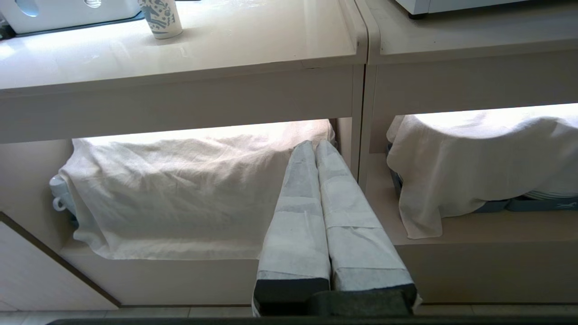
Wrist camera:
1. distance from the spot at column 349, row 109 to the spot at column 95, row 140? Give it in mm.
727
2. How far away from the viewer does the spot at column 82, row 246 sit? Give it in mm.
842
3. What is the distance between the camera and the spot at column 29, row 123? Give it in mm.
495
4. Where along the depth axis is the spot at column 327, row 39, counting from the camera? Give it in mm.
439
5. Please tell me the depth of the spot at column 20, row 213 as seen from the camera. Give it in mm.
727
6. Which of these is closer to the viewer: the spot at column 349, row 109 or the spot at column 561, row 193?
spot at column 349, row 109
